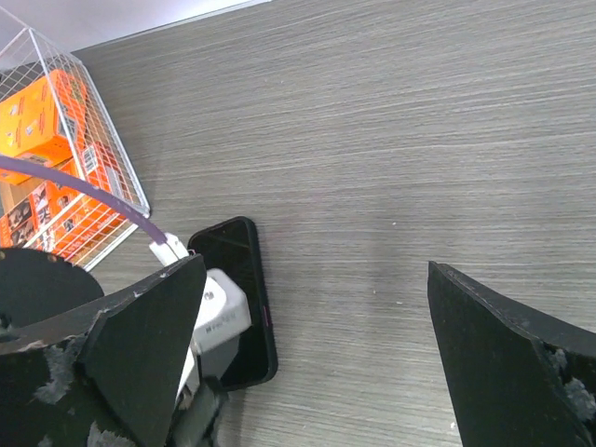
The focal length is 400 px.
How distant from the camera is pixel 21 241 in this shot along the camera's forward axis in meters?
0.486

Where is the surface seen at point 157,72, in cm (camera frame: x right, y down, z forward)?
(-17.8, -19.3, 52.2)

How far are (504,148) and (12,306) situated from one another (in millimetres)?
323

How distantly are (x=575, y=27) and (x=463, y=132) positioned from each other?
4.69 inches

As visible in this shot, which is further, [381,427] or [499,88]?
[499,88]

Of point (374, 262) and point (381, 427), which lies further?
point (374, 262)

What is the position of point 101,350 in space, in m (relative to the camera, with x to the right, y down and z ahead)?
(-0.041, 0.026, 0.085)

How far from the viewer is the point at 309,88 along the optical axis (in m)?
0.407

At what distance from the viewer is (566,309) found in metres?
0.259

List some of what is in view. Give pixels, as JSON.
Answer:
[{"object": "black phone", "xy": [237, 271]}]

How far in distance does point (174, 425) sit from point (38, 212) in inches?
13.96

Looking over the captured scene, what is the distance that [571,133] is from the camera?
0.286 meters

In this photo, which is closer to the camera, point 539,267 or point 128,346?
point 128,346

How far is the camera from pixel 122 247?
46.3 cm

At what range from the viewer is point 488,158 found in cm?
30.9

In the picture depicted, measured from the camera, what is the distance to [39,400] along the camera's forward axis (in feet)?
0.221

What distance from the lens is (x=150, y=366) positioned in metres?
0.109

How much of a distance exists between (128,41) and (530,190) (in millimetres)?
547
